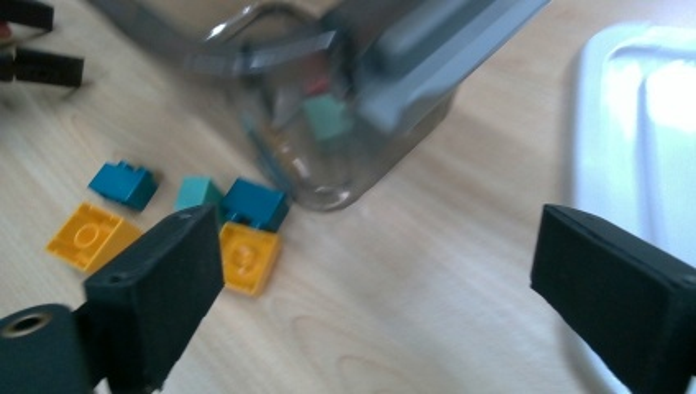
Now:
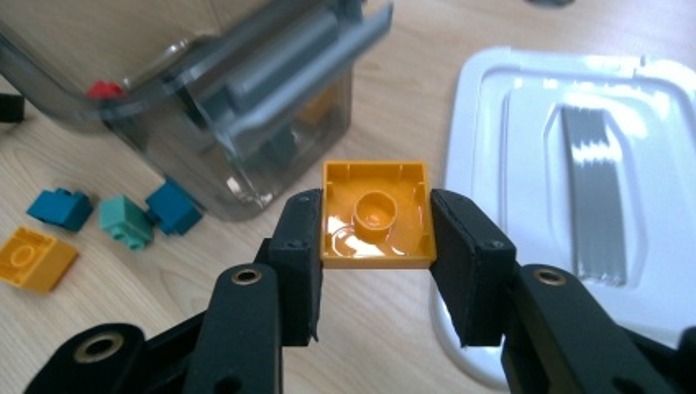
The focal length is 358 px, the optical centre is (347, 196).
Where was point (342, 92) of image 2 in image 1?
hidden
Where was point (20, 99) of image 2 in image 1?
[79, 62]
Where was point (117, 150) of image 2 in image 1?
[181, 122]
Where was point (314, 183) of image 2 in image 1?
[410, 172]
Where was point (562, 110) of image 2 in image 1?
out of view
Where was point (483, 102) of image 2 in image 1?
[613, 88]
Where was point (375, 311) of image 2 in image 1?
[493, 330]
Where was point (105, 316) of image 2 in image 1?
hidden
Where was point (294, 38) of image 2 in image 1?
out of view
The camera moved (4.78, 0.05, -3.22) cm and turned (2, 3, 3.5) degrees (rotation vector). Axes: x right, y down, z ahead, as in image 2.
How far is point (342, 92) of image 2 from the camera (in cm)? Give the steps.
In image 1: hidden, so can't triangulate
Depth by eye ≈ 21.8 cm
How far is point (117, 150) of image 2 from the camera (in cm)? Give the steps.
In image 1: (181, 122)
Lens distortion: small
Without the rotation = (181, 122) rotated by (-2, -3, -3.5) degrees = (155, 144)
Parallax in x = 155 − 117 = 38 px
Pixels from centre = 155 − 347 = -192 px
Depth = (focal length × move right − pixels from centre × move ahead) ÷ parallax = (358 × 4.78 − (-192) × (-3.22)) ÷ 38 = (1711.24 − 618.24) ÷ 38 = 1093 ÷ 38 = 28.8 cm
